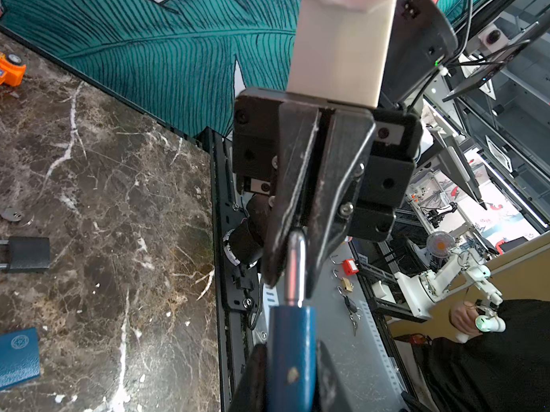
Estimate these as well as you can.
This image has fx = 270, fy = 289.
The camera sees the point at (44, 40) at a depth of 0.47 m.
The camera depth at the point at (110, 121) is 0.43 m.
Looking through the camera, the point at (103, 369) is about 0.26 m away.
